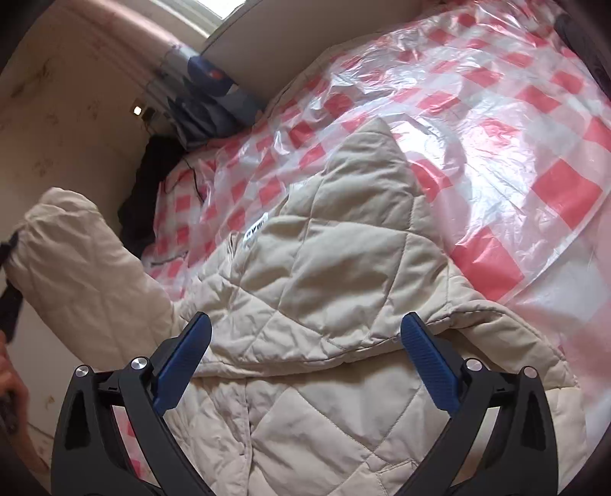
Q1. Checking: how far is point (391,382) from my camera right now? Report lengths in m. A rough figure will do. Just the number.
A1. 0.13

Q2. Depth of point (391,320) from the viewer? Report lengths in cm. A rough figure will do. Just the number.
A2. 16

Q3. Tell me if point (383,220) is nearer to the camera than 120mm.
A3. no

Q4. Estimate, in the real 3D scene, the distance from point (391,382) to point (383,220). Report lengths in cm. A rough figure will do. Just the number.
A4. 13

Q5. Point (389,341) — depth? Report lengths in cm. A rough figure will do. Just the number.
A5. 15

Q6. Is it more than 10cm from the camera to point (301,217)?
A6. yes

